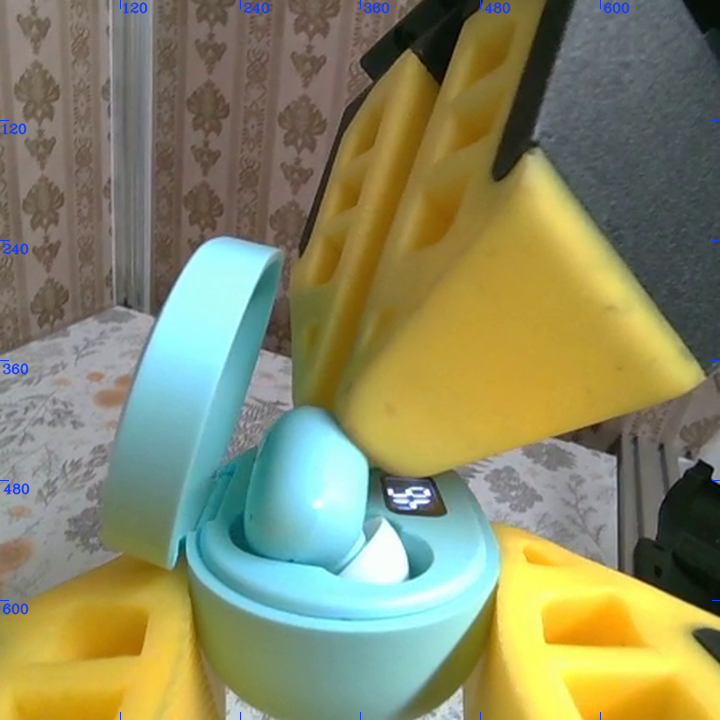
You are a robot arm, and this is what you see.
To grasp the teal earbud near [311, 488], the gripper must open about 1.4 centimeters.
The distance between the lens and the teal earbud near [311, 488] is 6.9 centimeters.
